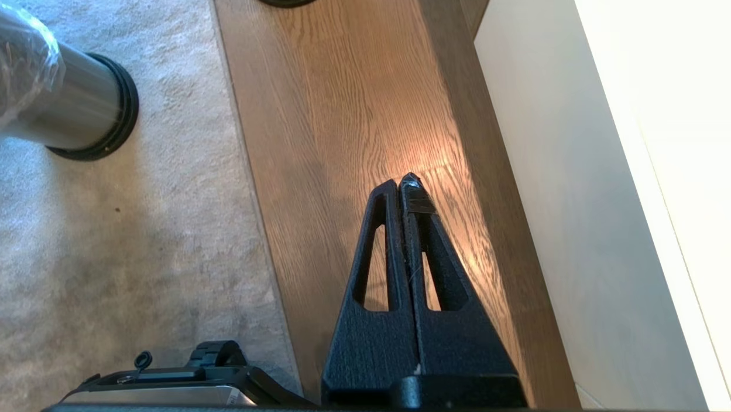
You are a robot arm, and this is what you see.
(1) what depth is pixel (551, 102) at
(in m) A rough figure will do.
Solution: 0.42 m
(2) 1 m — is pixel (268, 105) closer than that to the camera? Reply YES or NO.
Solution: YES
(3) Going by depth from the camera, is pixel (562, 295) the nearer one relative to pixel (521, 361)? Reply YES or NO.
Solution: YES
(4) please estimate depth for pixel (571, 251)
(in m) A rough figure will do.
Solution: 0.48 m
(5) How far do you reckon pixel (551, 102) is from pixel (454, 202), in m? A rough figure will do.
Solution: 0.33 m
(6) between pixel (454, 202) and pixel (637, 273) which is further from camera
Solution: pixel (454, 202)
